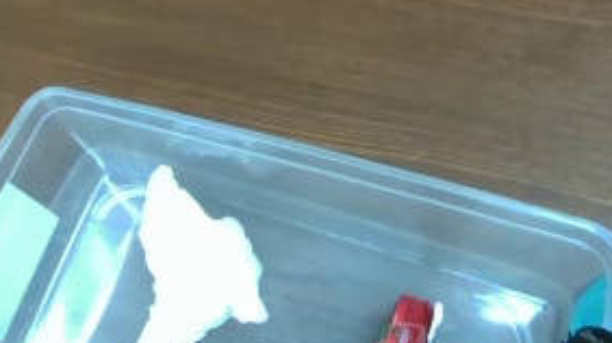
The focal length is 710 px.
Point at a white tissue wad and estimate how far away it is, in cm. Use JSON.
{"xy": [200, 257], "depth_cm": 39.3}
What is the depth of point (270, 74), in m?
0.504
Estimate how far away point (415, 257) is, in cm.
40.8
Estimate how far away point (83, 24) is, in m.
0.569
